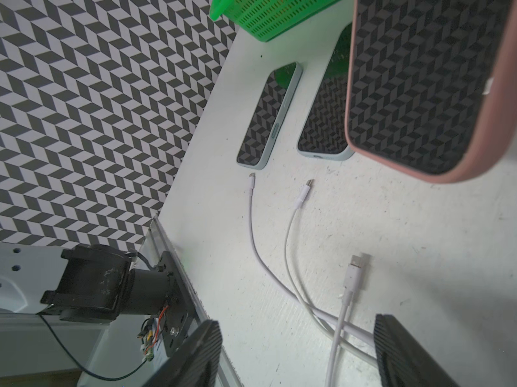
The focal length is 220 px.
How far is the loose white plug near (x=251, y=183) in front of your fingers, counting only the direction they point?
approximately 21.0 centimetres
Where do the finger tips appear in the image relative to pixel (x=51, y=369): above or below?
above
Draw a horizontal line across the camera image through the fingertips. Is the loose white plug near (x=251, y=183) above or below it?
above
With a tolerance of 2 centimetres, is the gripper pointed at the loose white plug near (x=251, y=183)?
nope
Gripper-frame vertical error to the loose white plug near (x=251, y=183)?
down 2.5 centimetres
